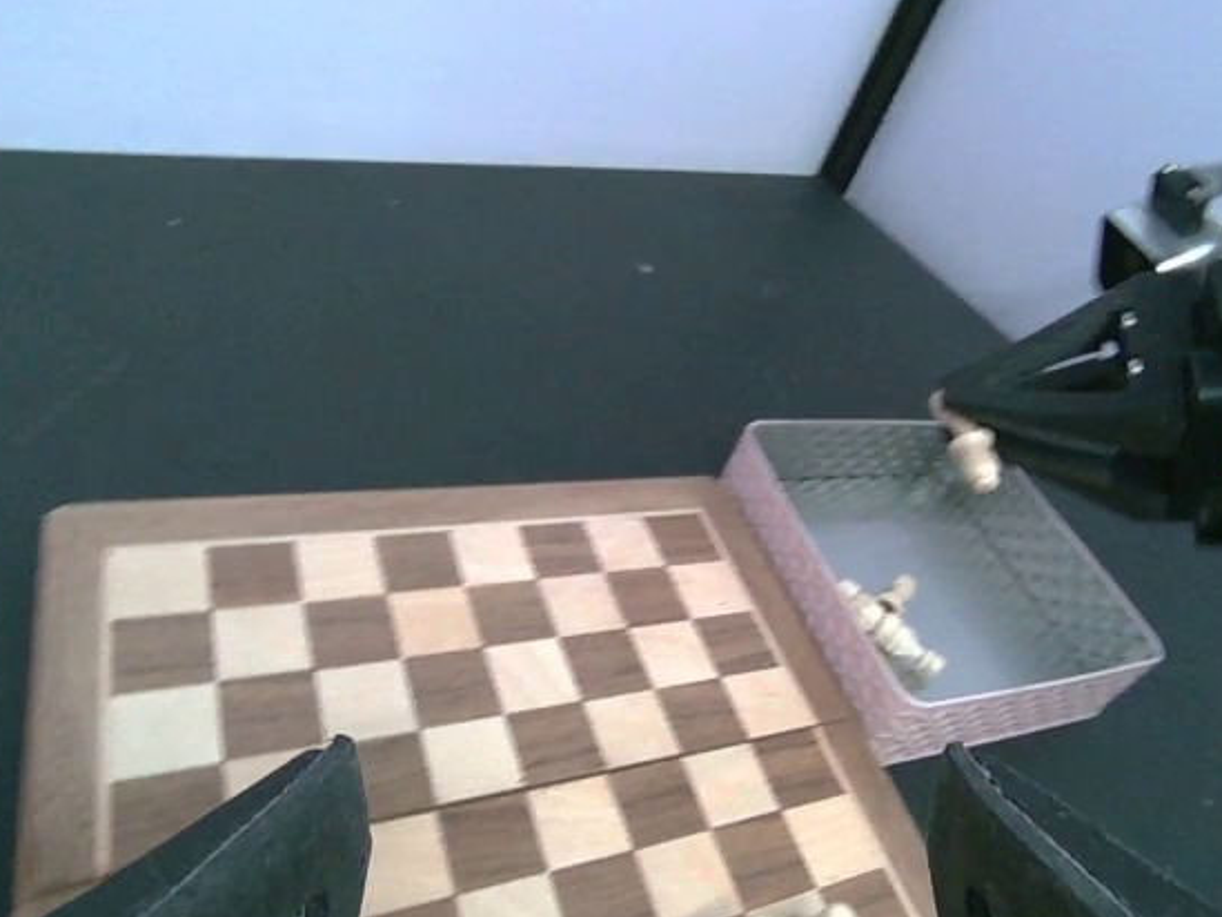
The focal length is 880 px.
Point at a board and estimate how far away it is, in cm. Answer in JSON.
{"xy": [586, 699], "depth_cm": 32.7}
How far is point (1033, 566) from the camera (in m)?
0.484
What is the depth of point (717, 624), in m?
0.374
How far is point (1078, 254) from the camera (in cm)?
73.0
